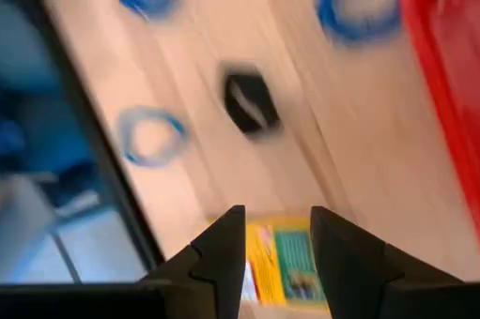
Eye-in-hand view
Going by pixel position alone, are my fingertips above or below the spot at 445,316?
The fingertips appear above the spot at 445,316 in the image.
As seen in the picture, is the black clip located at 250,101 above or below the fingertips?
The black clip located at 250,101 appears above the fingertips in the picture.
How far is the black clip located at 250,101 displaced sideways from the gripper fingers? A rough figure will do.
Looks like 13 millimeters to the left.
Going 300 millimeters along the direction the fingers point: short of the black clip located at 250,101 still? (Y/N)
N
